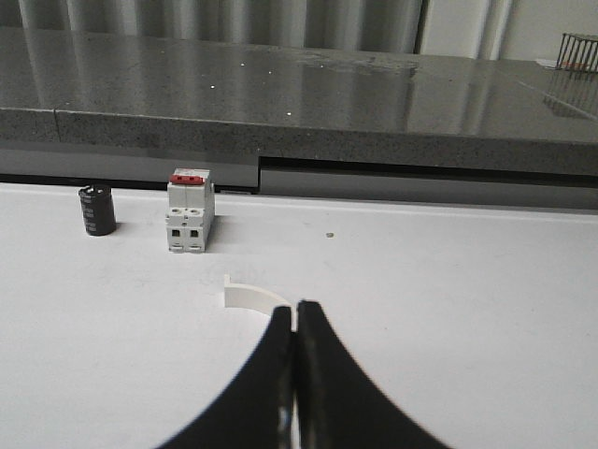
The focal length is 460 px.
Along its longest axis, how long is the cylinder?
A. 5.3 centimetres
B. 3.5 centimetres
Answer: A
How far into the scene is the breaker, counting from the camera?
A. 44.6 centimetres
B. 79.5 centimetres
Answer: A
